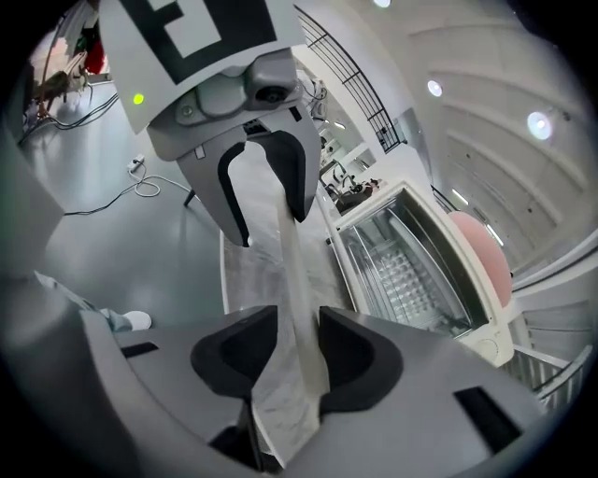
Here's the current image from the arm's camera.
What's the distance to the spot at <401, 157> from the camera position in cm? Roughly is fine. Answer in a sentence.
The estimated depth of the spot at <401, 157> from the camera is 381 centimeters.

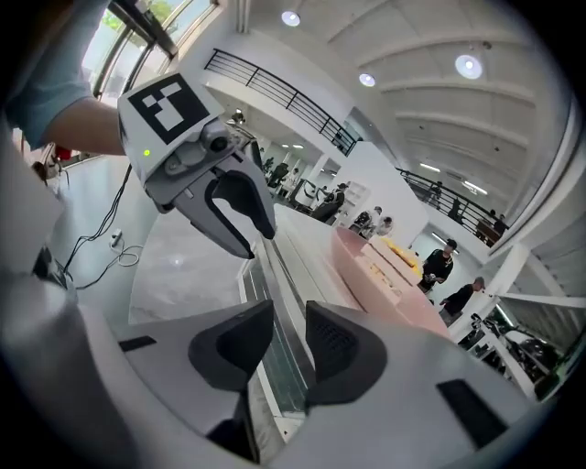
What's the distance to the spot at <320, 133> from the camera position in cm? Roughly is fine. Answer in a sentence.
The estimated depth of the spot at <320, 133> from the camera is 434 centimeters.

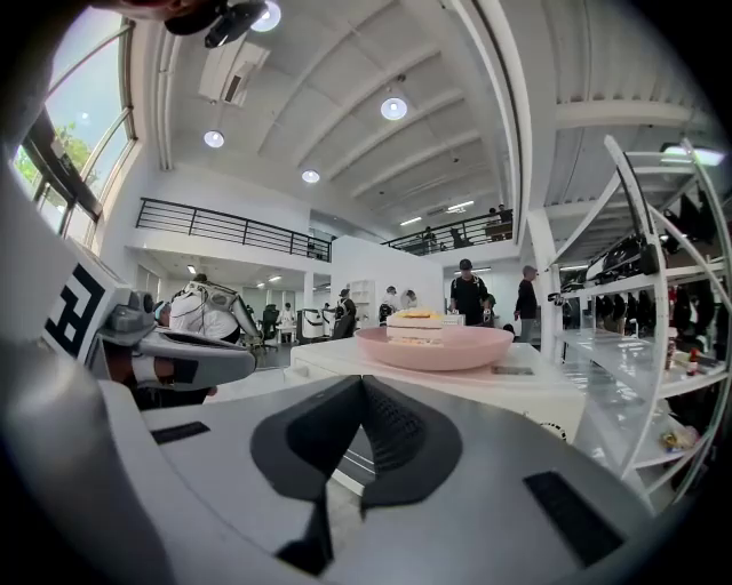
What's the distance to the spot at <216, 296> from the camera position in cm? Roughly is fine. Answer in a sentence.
The estimated depth of the spot at <216, 296> from the camera is 117 centimeters.

